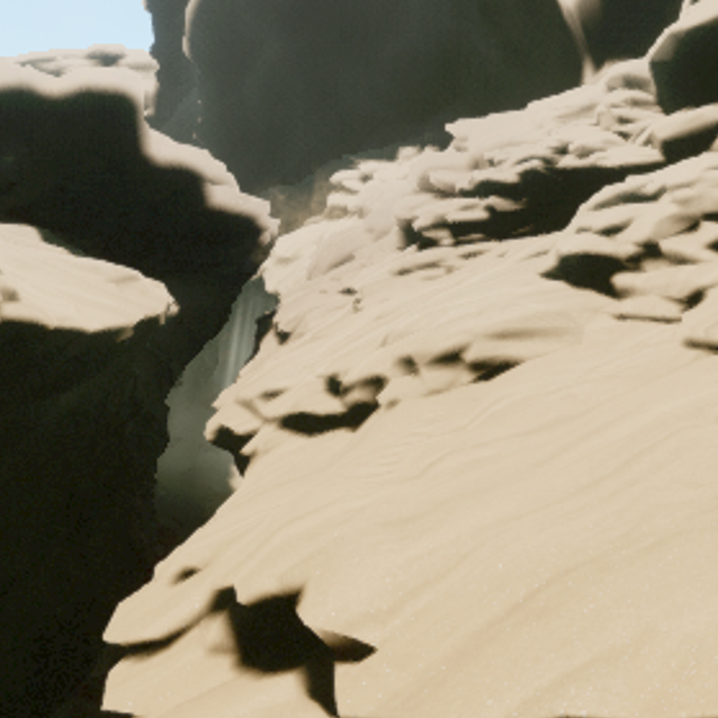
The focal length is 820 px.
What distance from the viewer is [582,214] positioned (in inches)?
580

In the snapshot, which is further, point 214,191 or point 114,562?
point 214,191

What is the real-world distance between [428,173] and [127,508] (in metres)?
11.2

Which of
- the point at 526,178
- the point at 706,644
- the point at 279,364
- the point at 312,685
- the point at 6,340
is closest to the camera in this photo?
the point at 706,644

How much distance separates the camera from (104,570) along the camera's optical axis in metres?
18.7

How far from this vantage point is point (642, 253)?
40.4 ft

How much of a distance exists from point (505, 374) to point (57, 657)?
1200cm

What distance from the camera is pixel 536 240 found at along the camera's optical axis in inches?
664

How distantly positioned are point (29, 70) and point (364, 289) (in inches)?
478

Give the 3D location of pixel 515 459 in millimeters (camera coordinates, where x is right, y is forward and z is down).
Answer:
(1442, 7730, 860)

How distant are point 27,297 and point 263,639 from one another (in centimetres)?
708

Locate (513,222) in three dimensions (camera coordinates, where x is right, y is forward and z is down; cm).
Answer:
(338, 1781, -310)

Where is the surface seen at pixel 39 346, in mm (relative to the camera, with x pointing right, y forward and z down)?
(-4693, 12175, -276)

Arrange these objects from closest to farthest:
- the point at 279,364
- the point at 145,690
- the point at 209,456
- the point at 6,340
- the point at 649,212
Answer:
the point at 145,690 < the point at 6,340 < the point at 649,212 < the point at 279,364 < the point at 209,456

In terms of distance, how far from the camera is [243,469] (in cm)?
1420

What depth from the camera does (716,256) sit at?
11.1 meters

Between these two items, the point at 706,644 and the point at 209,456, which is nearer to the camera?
the point at 706,644

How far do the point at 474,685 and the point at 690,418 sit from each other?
3543 mm

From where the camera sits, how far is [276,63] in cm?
6178

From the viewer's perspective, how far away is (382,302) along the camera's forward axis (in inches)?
639

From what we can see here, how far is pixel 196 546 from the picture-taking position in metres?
8.75

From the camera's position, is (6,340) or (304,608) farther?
(6,340)

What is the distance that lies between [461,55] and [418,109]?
4976 mm
